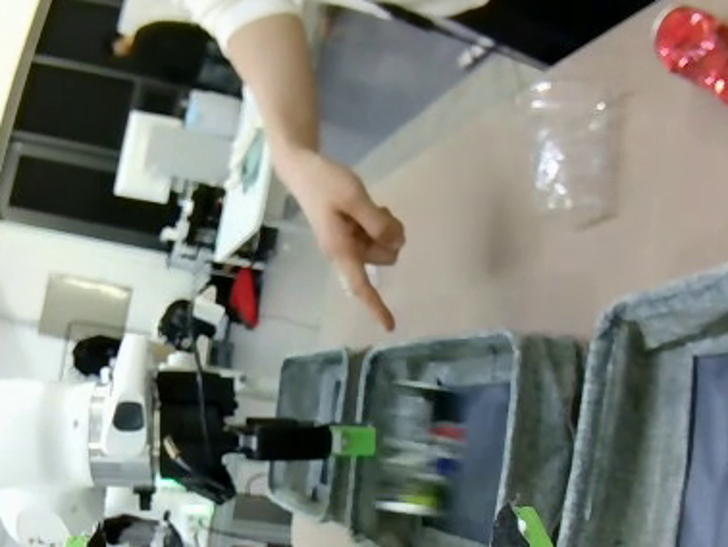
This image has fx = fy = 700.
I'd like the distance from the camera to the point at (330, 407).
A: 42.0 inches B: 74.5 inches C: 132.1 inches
A

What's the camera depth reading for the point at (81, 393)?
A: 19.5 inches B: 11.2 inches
A

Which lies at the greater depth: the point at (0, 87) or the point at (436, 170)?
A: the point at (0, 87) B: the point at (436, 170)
A

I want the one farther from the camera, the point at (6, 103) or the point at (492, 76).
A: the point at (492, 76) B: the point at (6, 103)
B

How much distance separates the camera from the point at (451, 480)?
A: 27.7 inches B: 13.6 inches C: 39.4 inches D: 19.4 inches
A

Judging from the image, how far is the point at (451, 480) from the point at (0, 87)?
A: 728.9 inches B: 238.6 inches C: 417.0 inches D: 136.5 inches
B

